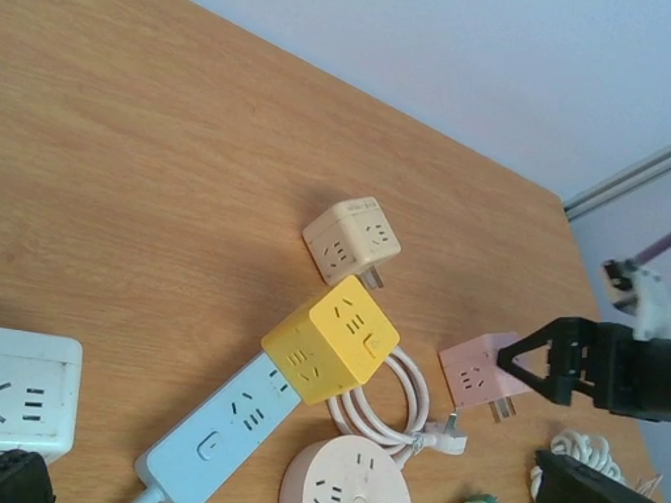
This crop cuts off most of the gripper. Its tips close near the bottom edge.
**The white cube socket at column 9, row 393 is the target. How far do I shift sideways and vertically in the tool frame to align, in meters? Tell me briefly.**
You'd move 0.129 m to the left and 0.069 m down.

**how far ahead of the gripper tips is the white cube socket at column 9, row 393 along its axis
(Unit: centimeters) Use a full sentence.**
The forward distance from the fingertips along the tool axis to the white cube socket at column 9, row 393 is 11.9 cm.

